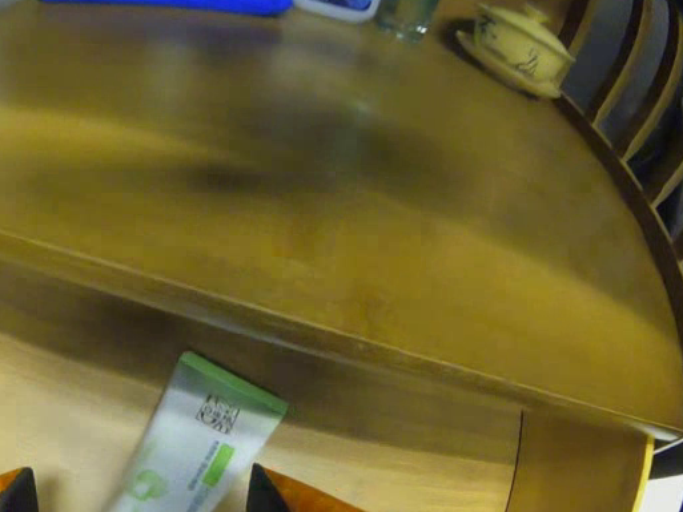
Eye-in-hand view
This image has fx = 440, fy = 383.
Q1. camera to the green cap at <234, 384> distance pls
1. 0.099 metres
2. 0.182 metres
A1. 2

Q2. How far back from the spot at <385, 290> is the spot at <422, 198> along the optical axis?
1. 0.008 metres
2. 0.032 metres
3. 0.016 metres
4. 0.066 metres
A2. 2

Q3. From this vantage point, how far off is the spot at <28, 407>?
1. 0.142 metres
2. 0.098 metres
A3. 1

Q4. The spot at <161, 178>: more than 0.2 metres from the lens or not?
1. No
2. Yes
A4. 1

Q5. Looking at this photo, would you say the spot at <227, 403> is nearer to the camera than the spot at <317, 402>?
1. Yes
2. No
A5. 1

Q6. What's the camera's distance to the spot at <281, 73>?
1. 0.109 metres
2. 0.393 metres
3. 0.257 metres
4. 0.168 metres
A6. 4

